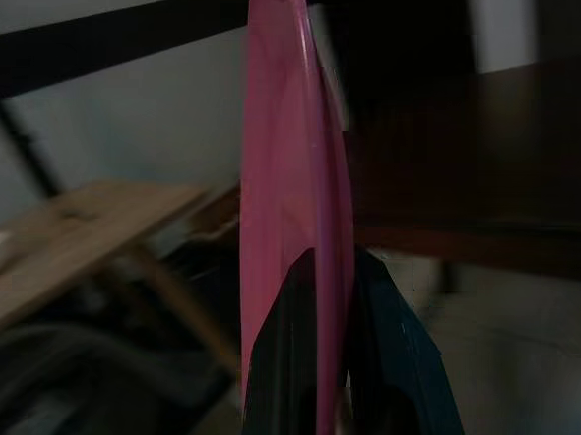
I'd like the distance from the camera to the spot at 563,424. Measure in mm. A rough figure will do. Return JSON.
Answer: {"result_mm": 823}
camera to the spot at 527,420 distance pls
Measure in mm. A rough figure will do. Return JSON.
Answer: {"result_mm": 845}
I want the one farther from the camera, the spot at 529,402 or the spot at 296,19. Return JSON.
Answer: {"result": "spot at 529,402"}
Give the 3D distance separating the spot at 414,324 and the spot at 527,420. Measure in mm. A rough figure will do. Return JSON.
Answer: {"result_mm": 983}
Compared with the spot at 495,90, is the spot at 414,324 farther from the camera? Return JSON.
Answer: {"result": false}
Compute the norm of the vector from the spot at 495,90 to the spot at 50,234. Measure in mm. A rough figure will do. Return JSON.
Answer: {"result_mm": 983}
